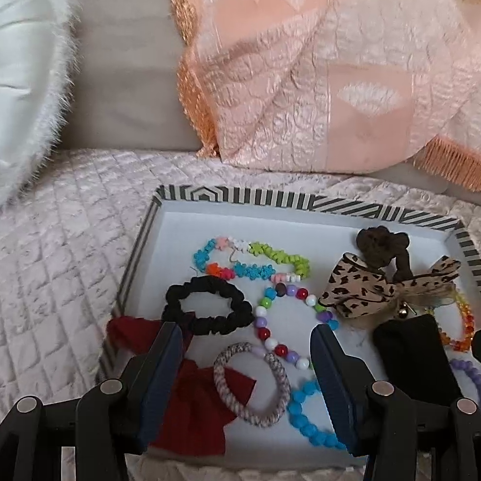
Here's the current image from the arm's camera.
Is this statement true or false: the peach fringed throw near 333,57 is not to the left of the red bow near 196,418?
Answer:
true
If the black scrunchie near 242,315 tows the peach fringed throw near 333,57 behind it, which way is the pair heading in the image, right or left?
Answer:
left
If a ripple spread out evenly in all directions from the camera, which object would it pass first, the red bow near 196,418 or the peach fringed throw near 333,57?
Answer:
the red bow
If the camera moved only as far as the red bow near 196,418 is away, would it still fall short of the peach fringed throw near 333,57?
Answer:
yes
